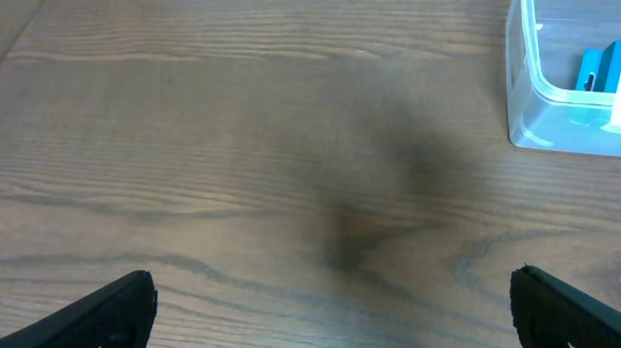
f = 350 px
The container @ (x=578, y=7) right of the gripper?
Yes
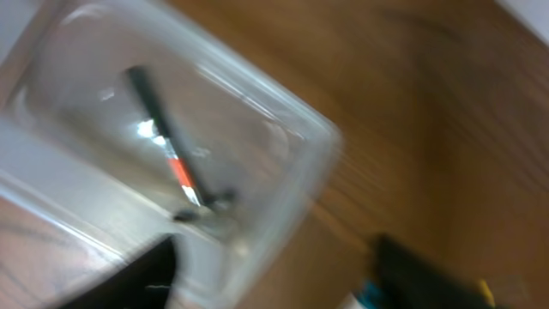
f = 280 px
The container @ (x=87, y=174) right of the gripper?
No
